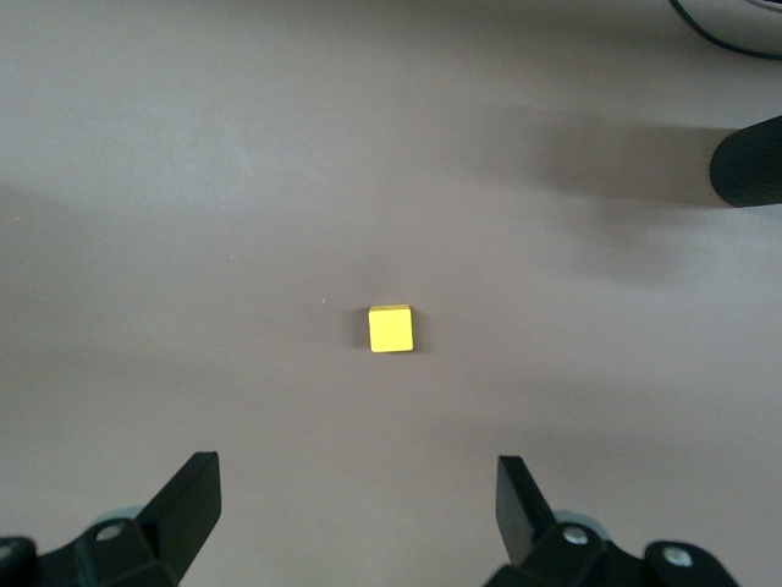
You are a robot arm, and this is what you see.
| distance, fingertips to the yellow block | 15.7 in |
